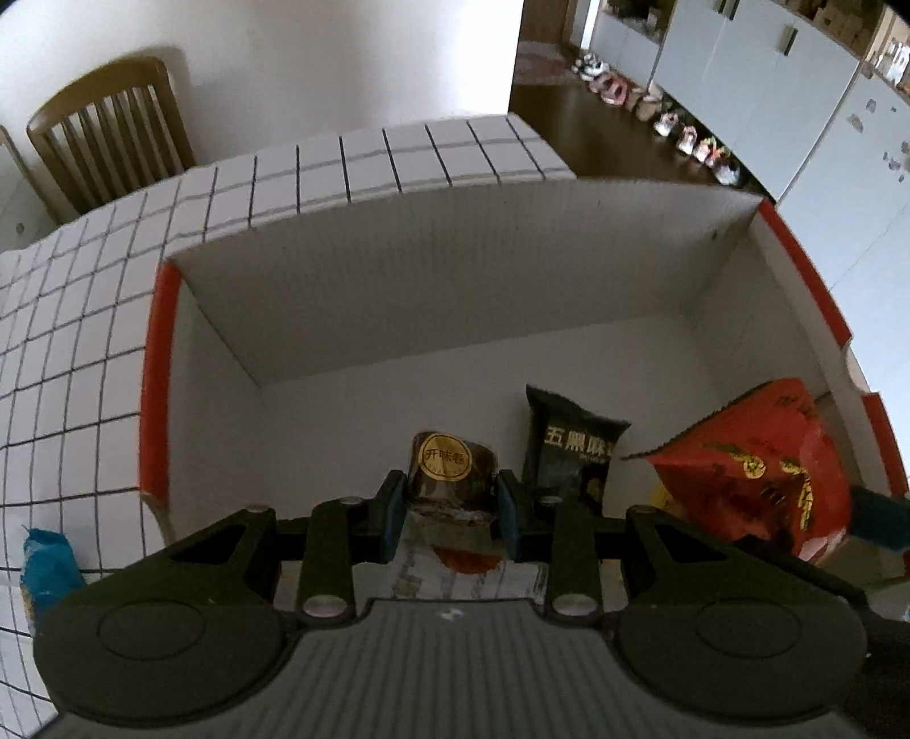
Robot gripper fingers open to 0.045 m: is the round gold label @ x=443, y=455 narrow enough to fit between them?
yep
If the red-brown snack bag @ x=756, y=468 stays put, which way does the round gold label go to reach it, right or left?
right
